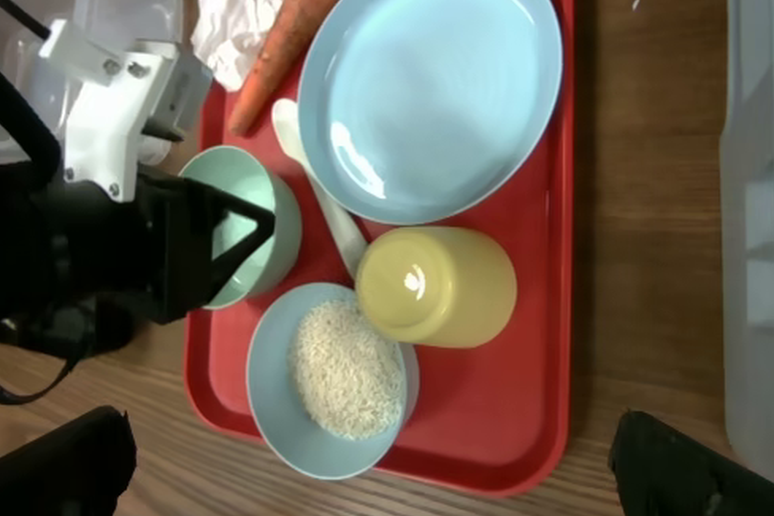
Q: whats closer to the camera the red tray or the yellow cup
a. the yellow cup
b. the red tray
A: a. the yellow cup
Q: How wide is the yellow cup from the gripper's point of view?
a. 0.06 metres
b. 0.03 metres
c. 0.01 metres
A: a. 0.06 metres
